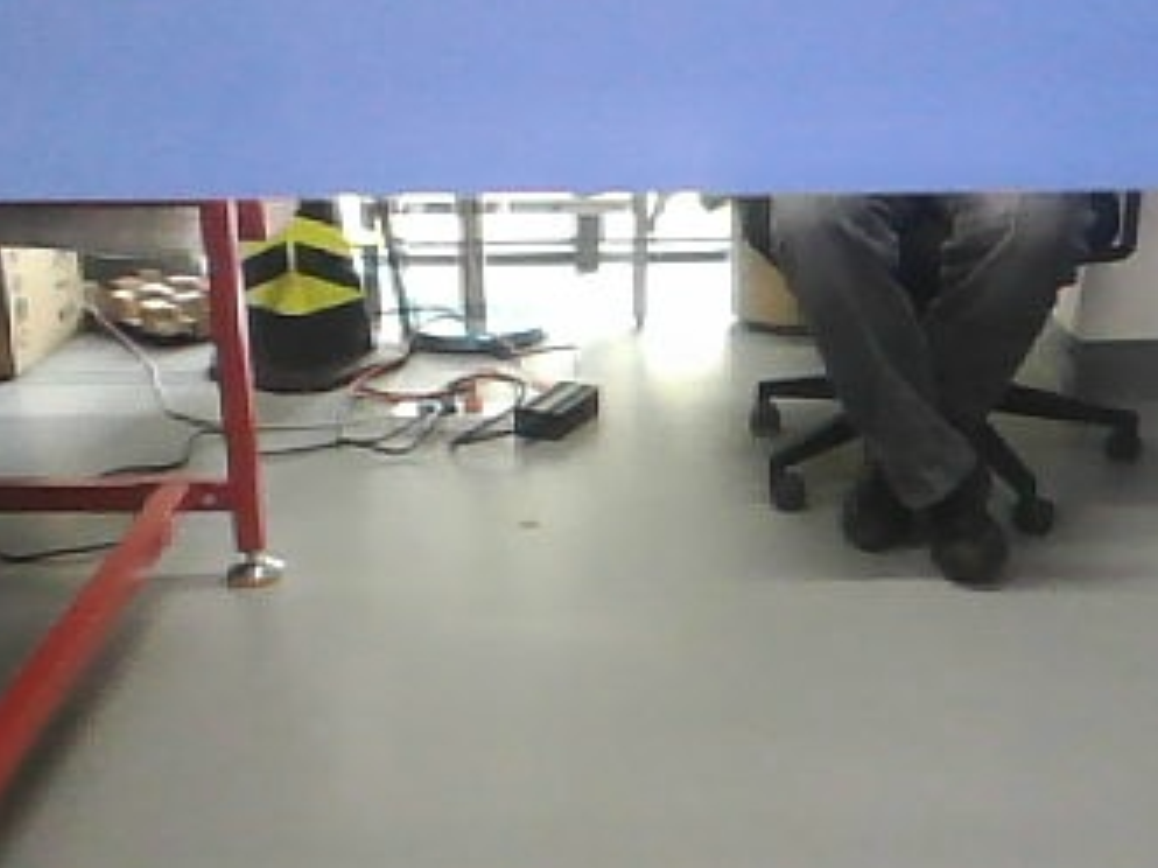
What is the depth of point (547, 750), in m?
1.968
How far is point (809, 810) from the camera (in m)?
1.869
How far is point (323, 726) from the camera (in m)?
2.046
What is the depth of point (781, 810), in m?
1.860
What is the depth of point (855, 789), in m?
1.915
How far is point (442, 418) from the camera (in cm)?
300.6
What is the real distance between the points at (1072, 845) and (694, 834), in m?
0.391
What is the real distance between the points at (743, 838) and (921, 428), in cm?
78.1
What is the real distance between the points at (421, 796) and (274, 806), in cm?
15.9
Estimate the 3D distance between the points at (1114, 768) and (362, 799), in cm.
81.9
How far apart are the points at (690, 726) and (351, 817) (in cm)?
43.5
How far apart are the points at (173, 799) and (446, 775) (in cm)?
30.4
